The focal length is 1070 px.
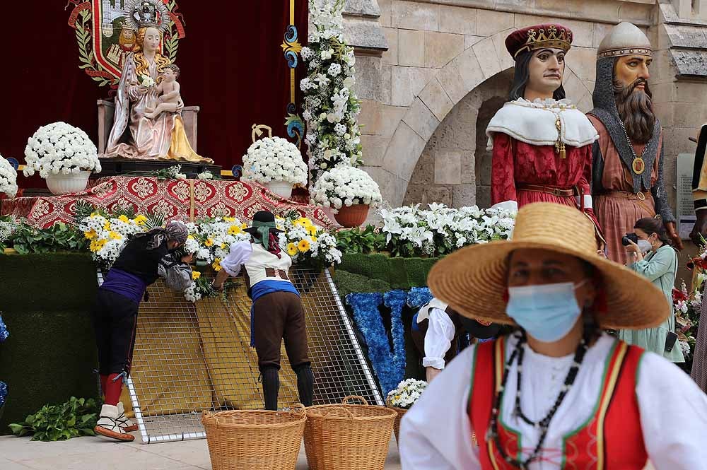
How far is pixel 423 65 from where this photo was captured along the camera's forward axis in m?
11.1

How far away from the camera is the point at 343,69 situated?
32.9ft

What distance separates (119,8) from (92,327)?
393 centimetres

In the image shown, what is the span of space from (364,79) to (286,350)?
15.4 feet

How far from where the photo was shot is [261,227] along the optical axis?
21.0 feet

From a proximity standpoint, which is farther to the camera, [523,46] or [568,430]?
[523,46]

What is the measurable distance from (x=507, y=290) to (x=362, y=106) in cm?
812

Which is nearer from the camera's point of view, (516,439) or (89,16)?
(516,439)

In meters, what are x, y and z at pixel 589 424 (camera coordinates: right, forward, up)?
(0.51, 2.30, -0.41)

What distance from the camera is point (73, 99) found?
9.79m

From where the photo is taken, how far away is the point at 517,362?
2.45 meters

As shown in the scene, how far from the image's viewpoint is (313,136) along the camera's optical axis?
10.2 m

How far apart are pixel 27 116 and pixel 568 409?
26.8ft

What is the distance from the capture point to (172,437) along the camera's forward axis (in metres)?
6.39

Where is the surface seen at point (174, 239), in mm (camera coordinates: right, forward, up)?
(-1101, 6555, -30)

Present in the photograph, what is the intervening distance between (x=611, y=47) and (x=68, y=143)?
5.12 m

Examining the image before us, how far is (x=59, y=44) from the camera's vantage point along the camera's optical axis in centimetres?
979

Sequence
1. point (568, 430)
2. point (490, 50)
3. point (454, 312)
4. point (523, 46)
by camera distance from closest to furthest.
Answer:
point (568, 430), point (454, 312), point (523, 46), point (490, 50)

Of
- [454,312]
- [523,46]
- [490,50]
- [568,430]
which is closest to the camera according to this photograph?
[568,430]

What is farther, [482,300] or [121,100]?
[121,100]

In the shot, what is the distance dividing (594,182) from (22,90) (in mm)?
5257

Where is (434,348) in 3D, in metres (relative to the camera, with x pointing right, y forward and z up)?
(0.47, 6.23, -0.66)

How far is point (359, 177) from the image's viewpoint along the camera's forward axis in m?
8.80
